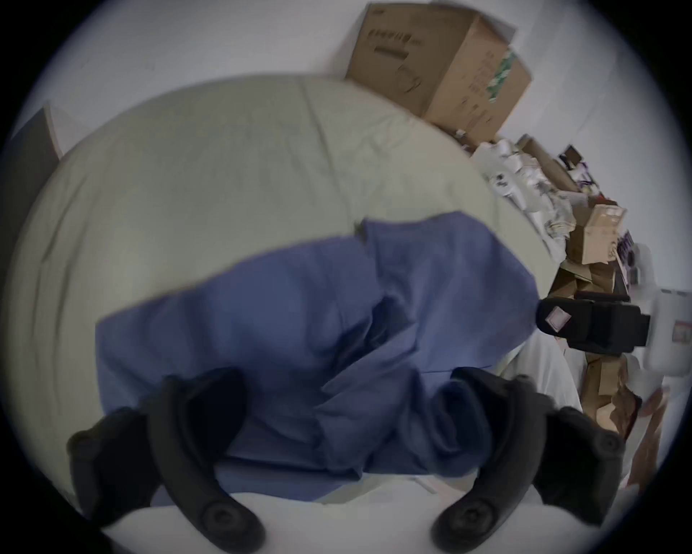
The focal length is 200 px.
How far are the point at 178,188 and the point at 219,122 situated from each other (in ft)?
0.650

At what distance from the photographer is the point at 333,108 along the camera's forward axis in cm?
35.9

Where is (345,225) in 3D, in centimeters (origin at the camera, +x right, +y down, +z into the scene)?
(-0.1, -5.0, 19.1)

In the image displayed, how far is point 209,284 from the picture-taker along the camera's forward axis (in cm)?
12.4

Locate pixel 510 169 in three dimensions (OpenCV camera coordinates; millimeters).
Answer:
(438, -290, 379)

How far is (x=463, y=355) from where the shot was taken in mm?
156

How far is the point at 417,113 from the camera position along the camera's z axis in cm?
51.6

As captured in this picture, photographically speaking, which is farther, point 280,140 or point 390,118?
point 390,118

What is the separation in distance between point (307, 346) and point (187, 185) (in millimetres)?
218

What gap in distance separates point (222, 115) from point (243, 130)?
0.360 feet

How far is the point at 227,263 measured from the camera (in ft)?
0.477

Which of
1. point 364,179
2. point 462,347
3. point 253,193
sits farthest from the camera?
point 364,179

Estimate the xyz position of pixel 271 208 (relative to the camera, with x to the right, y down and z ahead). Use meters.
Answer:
(-0.072, -0.067, 0.181)

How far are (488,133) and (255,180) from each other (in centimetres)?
103.9

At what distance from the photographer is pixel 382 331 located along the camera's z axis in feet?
0.486

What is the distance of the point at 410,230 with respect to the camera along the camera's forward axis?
19.6cm

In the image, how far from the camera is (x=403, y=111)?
51.0cm

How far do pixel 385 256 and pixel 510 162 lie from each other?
54.6 cm

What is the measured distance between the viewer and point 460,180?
332 millimetres

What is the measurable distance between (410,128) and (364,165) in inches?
12.09

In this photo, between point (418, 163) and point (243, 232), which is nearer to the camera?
point (243, 232)

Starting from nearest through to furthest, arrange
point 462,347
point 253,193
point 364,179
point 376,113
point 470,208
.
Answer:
point 462,347 → point 253,193 → point 364,179 → point 470,208 → point 376,113

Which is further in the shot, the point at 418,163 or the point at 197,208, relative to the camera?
the point at 418,163
